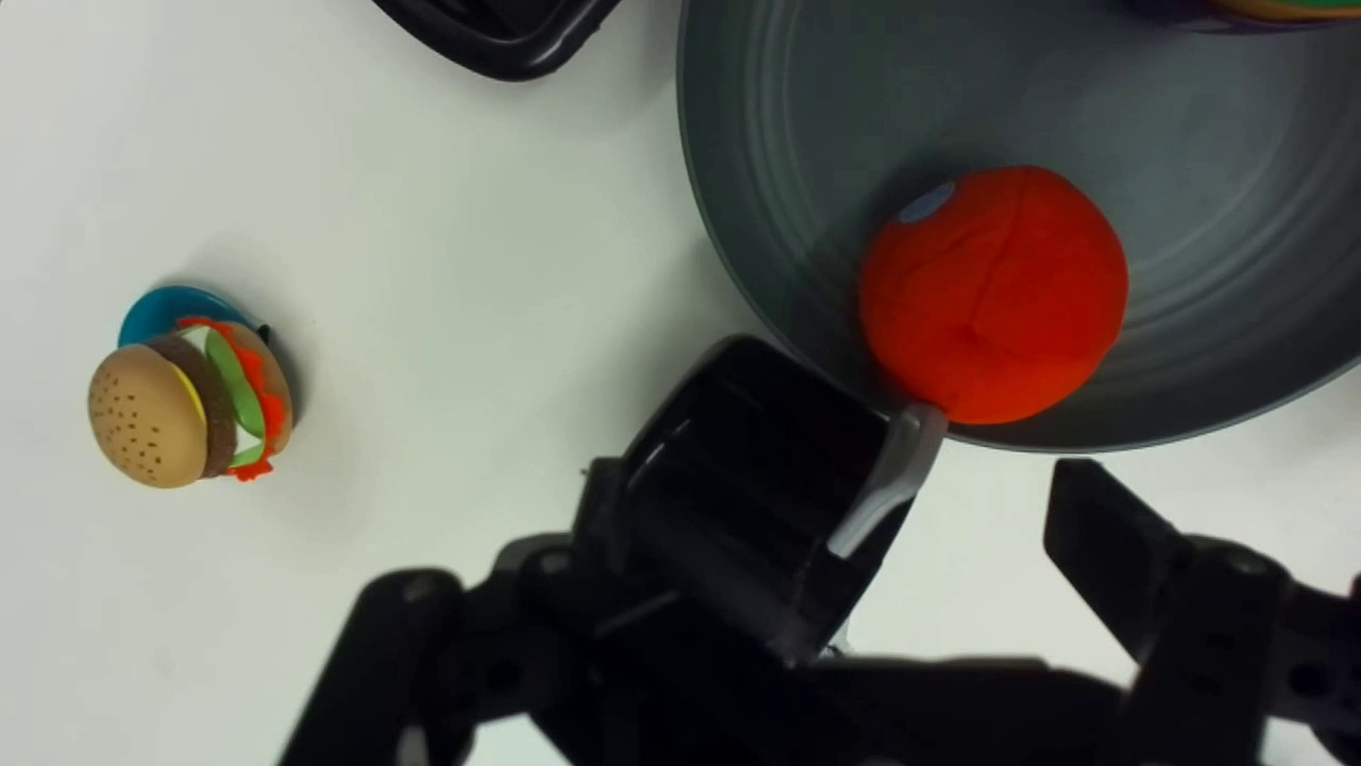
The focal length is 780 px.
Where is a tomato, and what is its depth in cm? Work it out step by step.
Position in the image: (994, 298)
Opposite edges: (943, 200), (1054, 404)
Size in pixels = √((1054 - 943)² + (404 - 200)²) = 232 px
Actual size ≈ 7.0 cm
Depth = focal length × actual size / size in pixels = 780 × 7.0 / 232 = 23.5 cm
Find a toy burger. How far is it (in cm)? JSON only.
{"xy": [161, 415], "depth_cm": 32.4}
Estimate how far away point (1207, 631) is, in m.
0.093
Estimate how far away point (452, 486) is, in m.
0.385
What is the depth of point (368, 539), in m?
0.407
